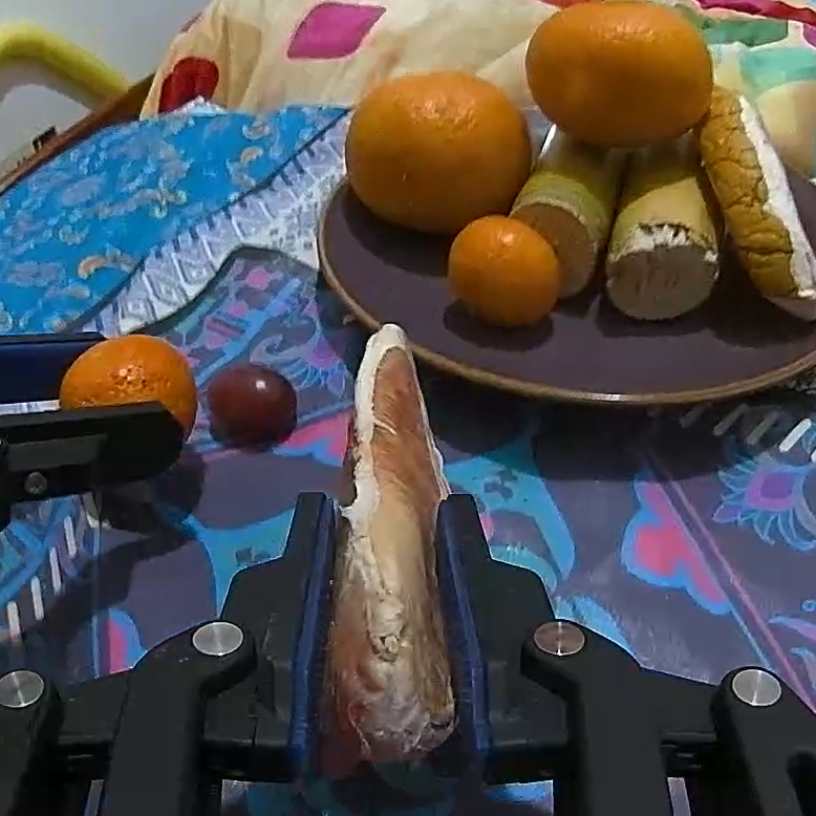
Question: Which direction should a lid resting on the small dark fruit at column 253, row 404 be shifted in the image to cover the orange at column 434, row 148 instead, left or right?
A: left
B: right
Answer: B

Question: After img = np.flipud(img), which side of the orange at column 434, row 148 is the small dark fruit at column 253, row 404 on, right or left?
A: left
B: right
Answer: A

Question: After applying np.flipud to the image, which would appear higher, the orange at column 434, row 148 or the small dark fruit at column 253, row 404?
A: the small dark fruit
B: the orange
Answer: A

